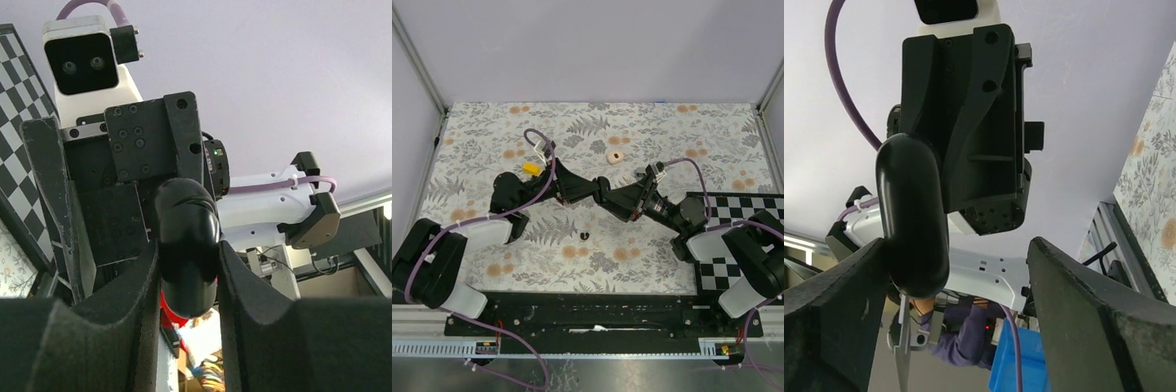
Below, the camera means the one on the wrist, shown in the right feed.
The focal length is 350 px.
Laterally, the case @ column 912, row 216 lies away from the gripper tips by 1.6 centimeters left.
